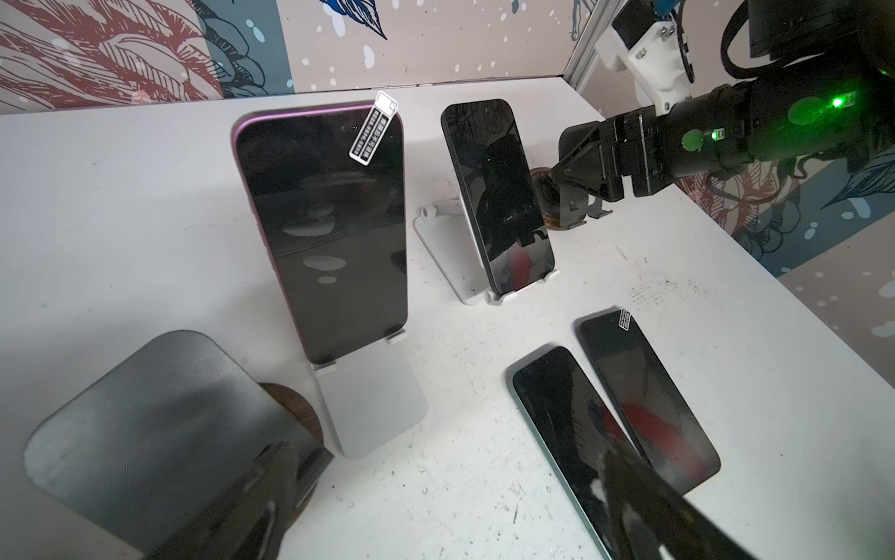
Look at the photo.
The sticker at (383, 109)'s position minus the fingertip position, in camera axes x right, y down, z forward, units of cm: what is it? (-2.7, -11.8, 4.5)
